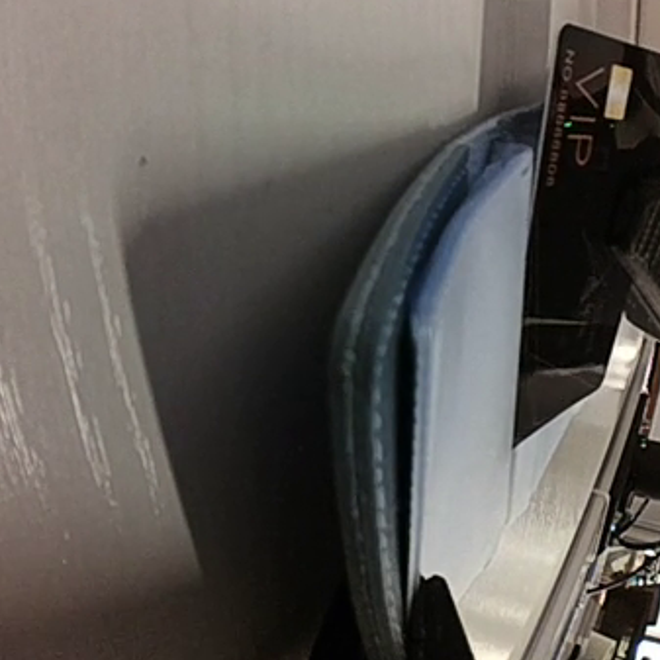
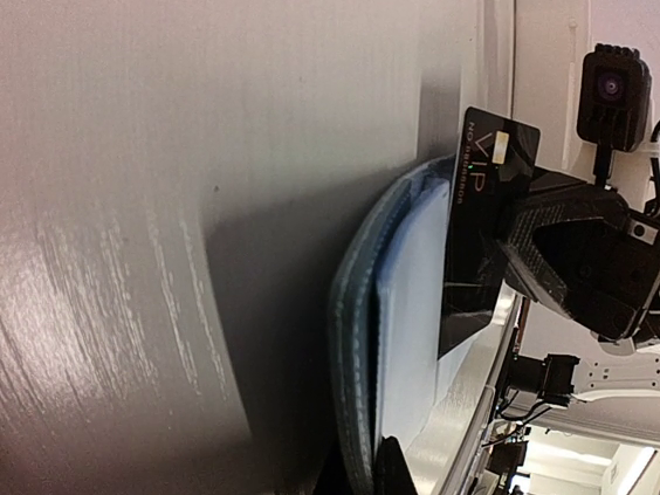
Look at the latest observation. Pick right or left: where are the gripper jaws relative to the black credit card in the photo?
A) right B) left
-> B) left
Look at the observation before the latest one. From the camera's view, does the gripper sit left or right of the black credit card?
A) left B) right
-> A) left
